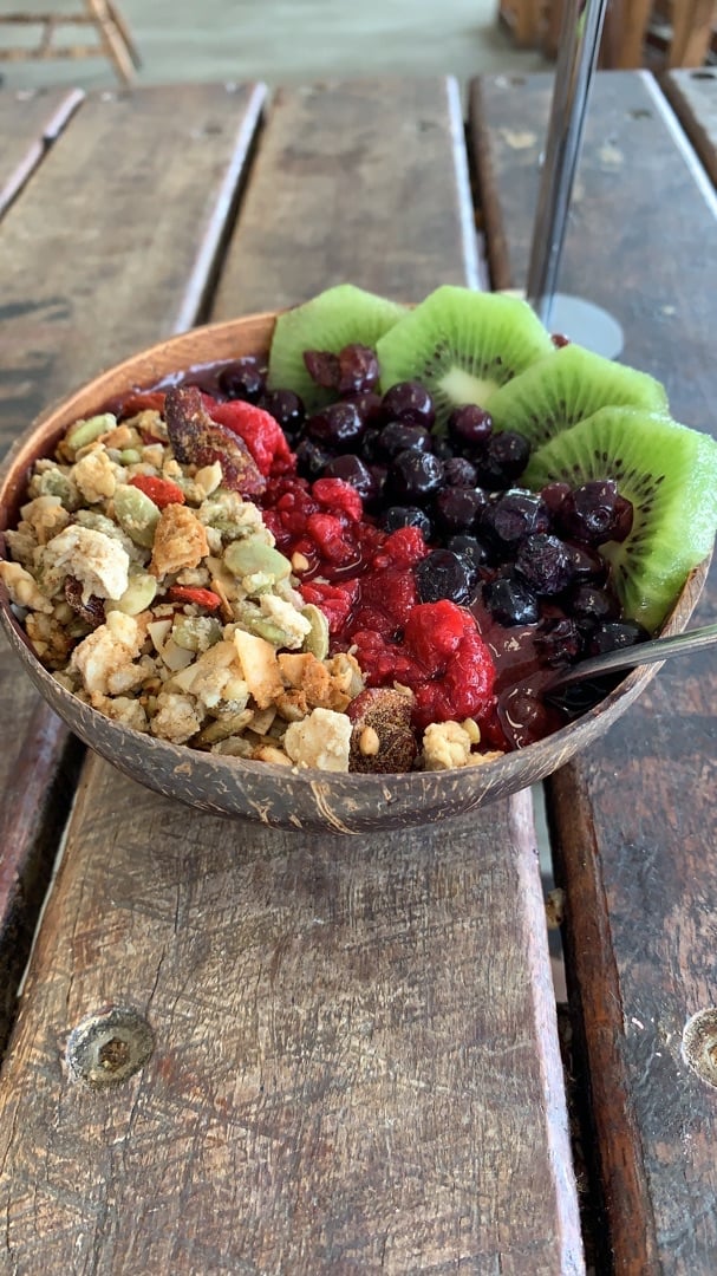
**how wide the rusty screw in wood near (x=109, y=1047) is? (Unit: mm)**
15

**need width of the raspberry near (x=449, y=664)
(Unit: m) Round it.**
0.02

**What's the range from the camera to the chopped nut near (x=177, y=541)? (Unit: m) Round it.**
0.23

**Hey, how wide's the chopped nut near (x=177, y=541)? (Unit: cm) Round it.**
1

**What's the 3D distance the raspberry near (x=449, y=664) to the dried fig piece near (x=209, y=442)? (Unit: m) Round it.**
0.07

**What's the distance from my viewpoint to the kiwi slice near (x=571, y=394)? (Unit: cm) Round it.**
26

